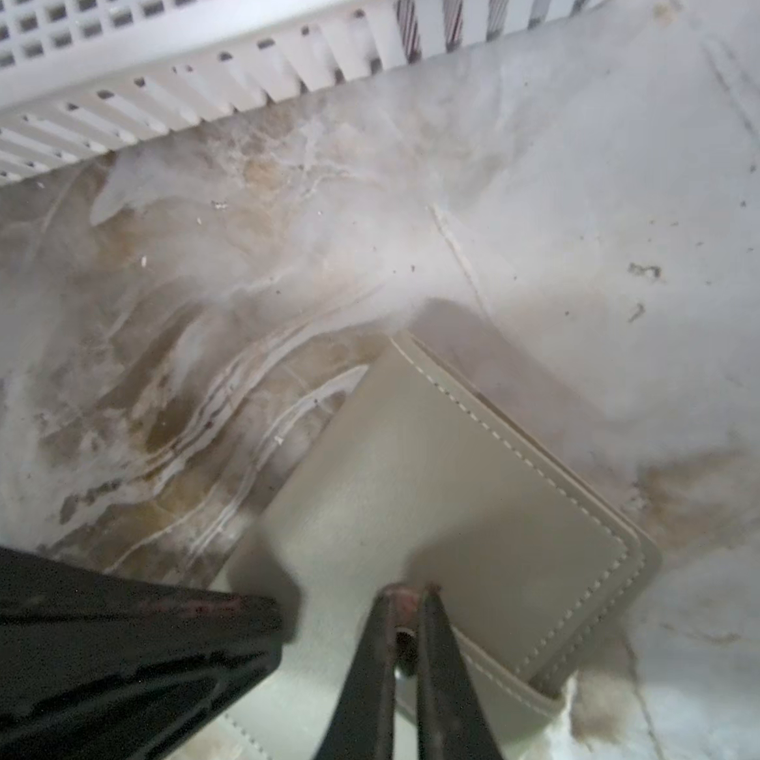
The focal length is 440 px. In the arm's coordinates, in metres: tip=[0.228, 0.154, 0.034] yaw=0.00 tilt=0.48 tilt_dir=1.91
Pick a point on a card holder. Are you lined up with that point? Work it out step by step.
Card holder: at (455, 510)
Spot straight below the gripper: (425, 571)
Offset right in the image ~ 0.009 m
Offset up in the image ~ 0.021 m
Image right, in the arm's axes = (cos(yaw), sin(yaw)) = (cos(0.00), sin(0.00)) = (1.000, 0.000)
Image up, in the arm's axes = (-sin(yaw), cos(yaw)) = (0.000, 1.000)
Move = offset right * image right + offset up * image up = 0.009 * (1.000, 0.000) + 0.021 * (0.000, 1.000) = (0.009, 0.021) m
Target = tip + move = (0.228, 0.154) + (0.009, 0.021) = (0.237, 0.175) m
Length of the move = sqrt(0.009**2 + 0.021**2) = 0.023 m
Lined up (within 0.02 m)? 0.023 >= 0.02, so no
